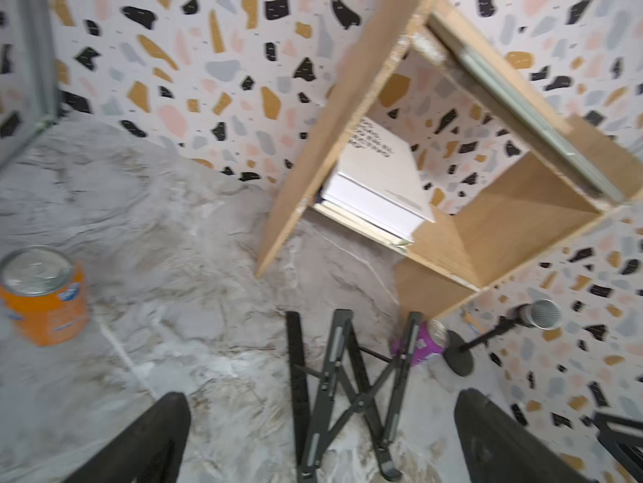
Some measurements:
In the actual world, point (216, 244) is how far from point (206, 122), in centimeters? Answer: 25.5 centimetres.
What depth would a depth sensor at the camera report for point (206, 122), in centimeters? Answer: 59.0 centimetres.
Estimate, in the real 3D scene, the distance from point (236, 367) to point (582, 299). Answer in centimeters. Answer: 84.9 centimetres.
